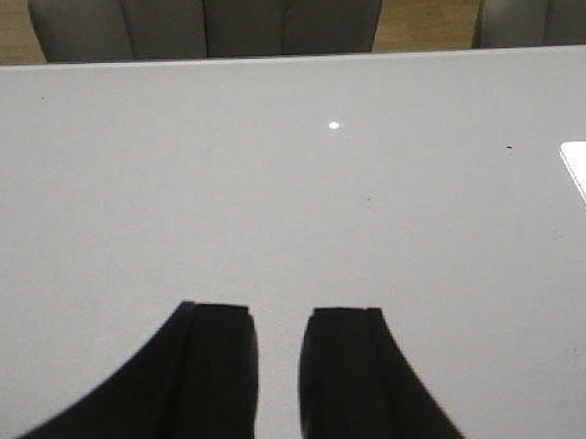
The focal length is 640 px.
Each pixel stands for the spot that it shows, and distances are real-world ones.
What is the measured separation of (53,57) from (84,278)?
484 mm

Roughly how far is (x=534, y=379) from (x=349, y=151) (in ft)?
0.928

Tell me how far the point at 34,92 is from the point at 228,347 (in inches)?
27.53

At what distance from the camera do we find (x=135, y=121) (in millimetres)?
685

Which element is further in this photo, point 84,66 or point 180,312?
point 84,66

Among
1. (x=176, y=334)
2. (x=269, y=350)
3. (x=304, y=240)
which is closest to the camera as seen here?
(x=176, y=334)

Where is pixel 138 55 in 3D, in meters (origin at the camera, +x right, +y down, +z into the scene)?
(-0.241, -0.256, 0.996)

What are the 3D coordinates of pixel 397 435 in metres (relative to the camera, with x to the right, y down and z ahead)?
(0.013, 0.027, 0.081)

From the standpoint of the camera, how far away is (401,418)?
85 millimetres

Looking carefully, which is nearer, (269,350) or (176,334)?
(176,334)

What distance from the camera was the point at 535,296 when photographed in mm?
521

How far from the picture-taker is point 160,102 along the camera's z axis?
711 millimetres

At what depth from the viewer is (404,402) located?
3.47 inches

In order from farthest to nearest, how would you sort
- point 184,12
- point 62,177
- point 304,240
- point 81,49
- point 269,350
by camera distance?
point 184,12 > point 81,49 > point 62,177 > point 304,240 > point 269,350

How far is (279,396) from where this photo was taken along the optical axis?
0.457m

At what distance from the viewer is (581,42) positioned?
96.0cm

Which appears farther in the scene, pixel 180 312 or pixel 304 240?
pixel 304 240

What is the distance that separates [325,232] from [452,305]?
12.7 centimetres

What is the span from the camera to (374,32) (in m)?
0.959

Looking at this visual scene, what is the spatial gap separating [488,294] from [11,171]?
1.504 ft

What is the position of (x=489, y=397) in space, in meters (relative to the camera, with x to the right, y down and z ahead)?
(0.137, 0.124, 0.457)

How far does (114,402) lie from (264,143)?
588 millimetres

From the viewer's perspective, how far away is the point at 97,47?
933 millimetres
